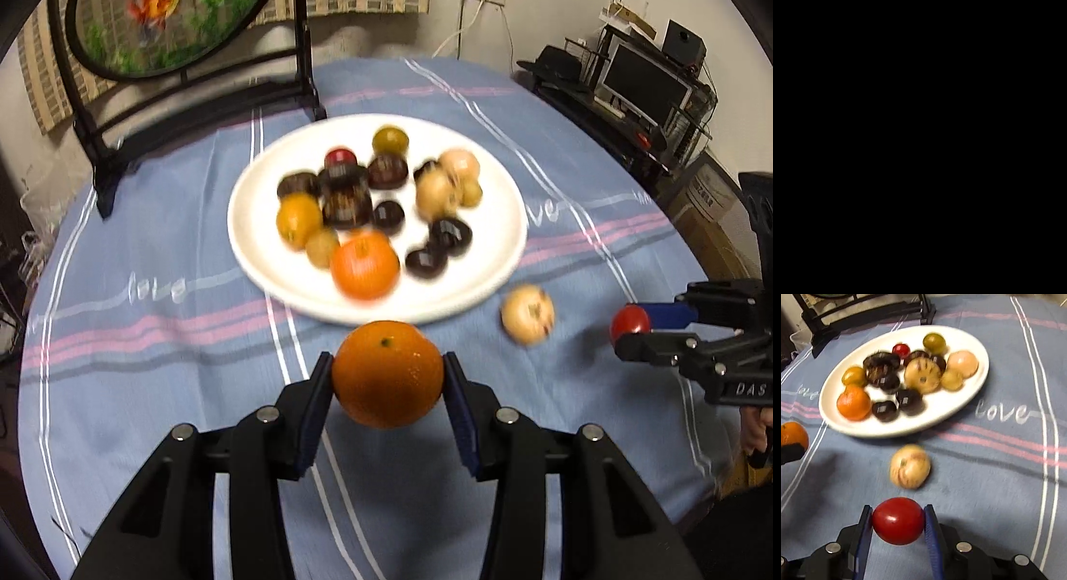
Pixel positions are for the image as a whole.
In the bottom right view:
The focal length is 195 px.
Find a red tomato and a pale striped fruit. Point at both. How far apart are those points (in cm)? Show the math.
Red tomato: at (898, 521), depth ≈ 10.6 cm
Pale striped fruit: at (910, 466), depth ≈ 17.6 cm
Offset in the image plane ≈ 3.1 cm
Depth offset = 17.6 - 10.6 = 7.0 cm
Distance = sqrt(offset in the image plane^2 + depth offset^2) = sqrt(3.1^2 + 7.0^2) = 7.7 cm
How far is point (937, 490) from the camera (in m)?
0.18
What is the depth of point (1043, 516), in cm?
13.4
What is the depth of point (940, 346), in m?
0.26
